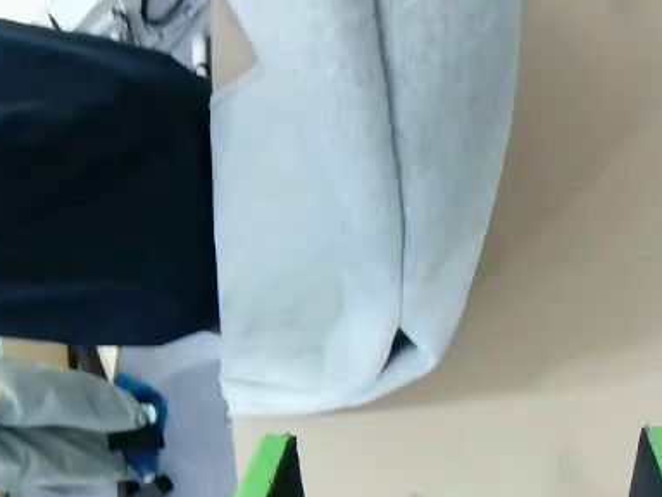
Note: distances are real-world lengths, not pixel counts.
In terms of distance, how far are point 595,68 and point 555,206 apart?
0.093 meters

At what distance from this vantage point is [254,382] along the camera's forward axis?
52.2 cm

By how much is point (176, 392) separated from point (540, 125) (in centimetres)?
178.8

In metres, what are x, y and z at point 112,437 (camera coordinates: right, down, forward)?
(-0.766, 0.658, 2.026)

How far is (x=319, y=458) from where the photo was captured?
1.552 feet

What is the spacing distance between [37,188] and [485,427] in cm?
39.5

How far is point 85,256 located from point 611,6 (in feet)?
1.508

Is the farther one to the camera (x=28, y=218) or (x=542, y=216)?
(x=28, y=218)

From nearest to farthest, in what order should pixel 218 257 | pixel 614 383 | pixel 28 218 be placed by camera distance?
pixel 614 383 → pixel 28 218 → pixel 218 257

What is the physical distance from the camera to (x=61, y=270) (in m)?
0.510

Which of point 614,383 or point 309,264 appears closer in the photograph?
point 614,383

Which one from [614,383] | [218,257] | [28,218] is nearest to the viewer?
[614,383]

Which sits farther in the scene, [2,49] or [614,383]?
[2,49]

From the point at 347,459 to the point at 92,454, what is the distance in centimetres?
179.7

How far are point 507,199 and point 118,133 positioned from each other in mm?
347

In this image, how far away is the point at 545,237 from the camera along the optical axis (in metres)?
0.376

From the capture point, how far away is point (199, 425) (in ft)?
6.160

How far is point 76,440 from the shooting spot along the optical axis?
1932 millimetres

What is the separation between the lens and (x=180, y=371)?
6.448 feet

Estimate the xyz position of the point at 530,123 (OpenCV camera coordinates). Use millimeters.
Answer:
(130, -82, 388)

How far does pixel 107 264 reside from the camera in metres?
0.534

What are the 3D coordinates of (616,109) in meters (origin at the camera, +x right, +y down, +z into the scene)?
(0.176, -0.086, 0.351)

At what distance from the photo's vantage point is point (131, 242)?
1.791 feet
